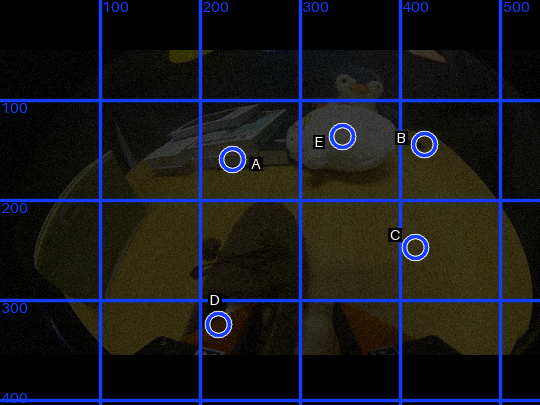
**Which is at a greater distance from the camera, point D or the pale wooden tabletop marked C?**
The pale wooden tabletop marked C.

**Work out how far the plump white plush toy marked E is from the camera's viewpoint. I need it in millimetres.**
Approximately 260 millimeters.

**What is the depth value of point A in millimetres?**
Approximately 378 millimeters.

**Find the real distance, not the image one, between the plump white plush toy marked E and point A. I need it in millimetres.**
Approximately 218 millimeters.

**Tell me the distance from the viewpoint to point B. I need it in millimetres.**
Approximately 377 millimeters.

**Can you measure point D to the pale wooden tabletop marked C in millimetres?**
Approximately 226 millimeters.

